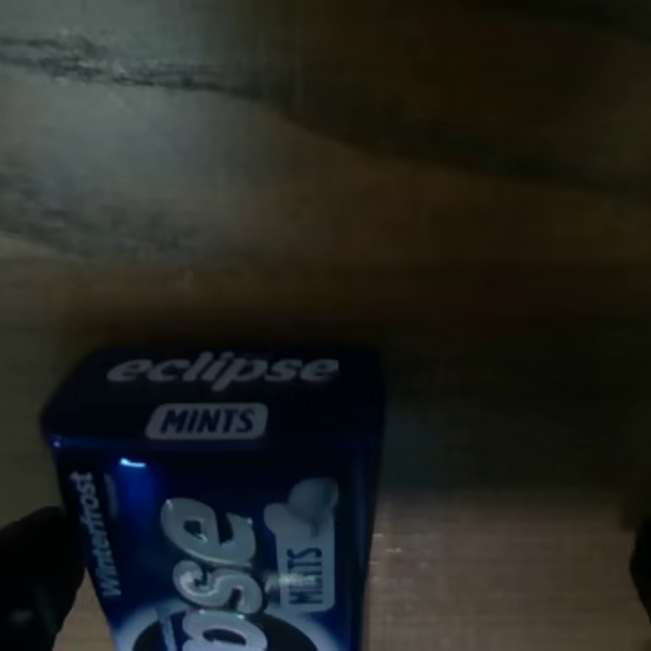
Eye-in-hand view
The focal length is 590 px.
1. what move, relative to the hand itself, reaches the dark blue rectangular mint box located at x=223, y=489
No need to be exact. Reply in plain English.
1 inch to the left, 1 inch up and 1 inch back in the hand's frame.
